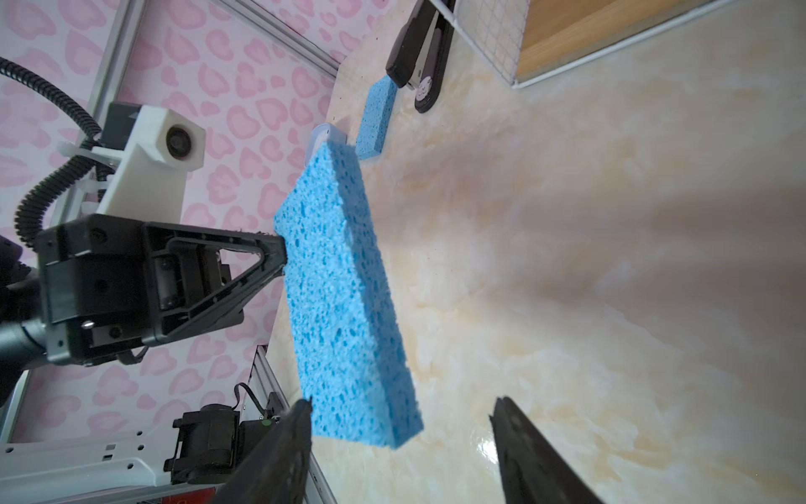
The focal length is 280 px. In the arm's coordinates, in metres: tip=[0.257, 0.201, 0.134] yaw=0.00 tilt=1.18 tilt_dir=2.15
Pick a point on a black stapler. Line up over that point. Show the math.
Black stapler: pixel (415, 35)
Going straight down, the gripper lands at: (569, 401)
Error right in the image ≈ -0.061 m
Error up in the image ≈ 0.350 m
Image right, in the arm's axes = (cos(yaw), sin(yaw)) = (cos(0.00), sin(0.00)) = (1.000, 0.000)
Image up, in the arm's axes = (-sin(yaw), cos(yaw)) = (0.000, 1.000)
Move = error right × image right + error up × image up = -0.061 × (1.000, 0.000) + 0.350 × (0.000, 1.000) = (-0.061, 0.350) m
Target = tip + move = (0.257, 0.201) + (-0.061, 0.350) = (0.196, 0.551) m
Distance to move = √((-0.061)² + 0.350²) = 0.355 m
Lined up already (within 0.02 m)? 0.355 ≥ 0.02, so no
